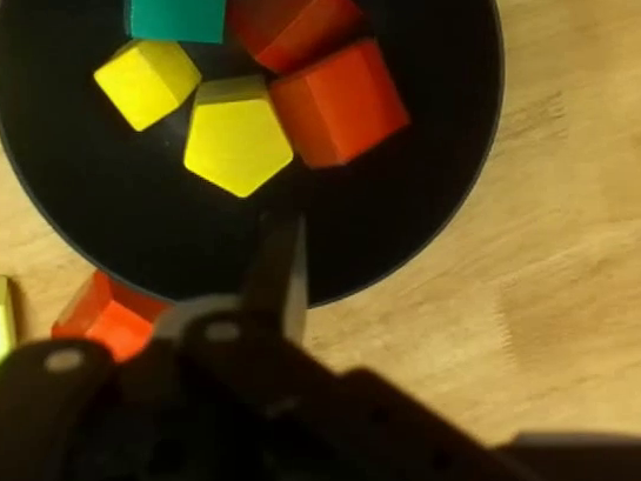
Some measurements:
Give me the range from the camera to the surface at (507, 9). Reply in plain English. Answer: In this image, the depth of the surface at (507, 9) is roughly 35.0 centimeters.
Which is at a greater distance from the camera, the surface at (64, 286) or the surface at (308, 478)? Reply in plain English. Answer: Between the surface at (64, 286) and the surface at (308, 478), the more distant from the lens is the surface at (64, 286).
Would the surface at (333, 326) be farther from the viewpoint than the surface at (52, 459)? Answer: Yes.
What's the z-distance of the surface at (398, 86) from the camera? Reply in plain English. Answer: From the lens, the surface at (398, 86) is about 34.9 centimeters away.
